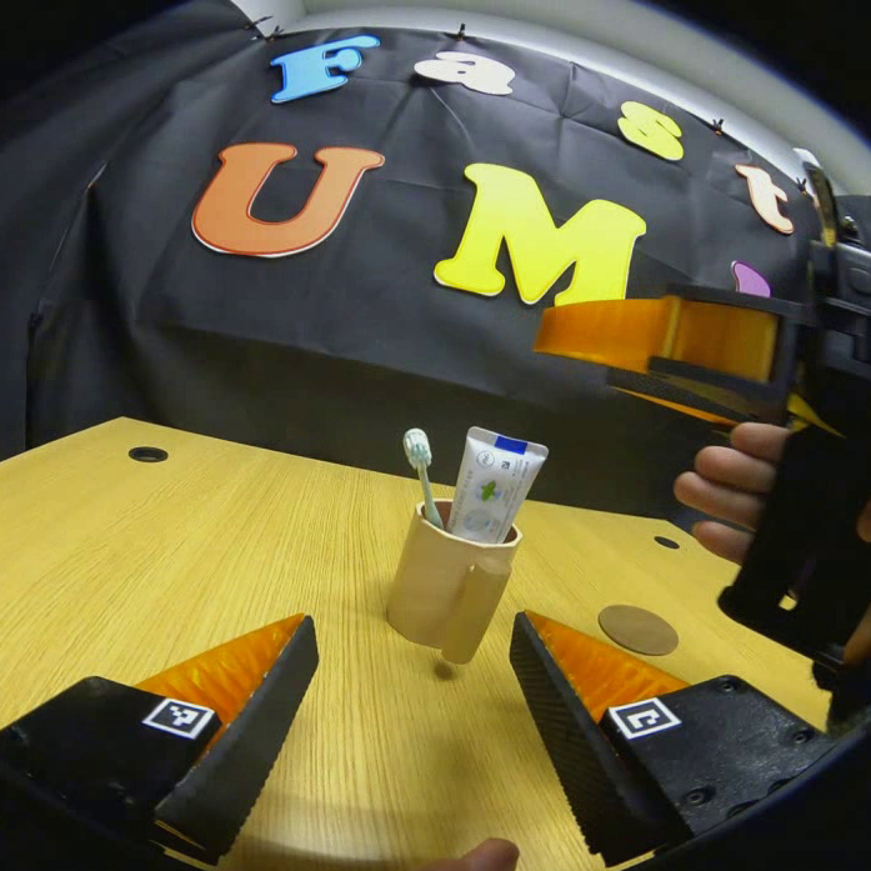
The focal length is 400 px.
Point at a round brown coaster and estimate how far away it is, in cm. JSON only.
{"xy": [629, 622], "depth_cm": 30.5}
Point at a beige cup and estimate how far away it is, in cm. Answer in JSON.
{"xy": [451, 576], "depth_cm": 22.7}
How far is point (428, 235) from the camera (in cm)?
52.9
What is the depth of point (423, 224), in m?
0.52
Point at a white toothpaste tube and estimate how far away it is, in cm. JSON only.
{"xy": [501, 460], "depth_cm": 21.3}
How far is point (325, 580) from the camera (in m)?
0.29
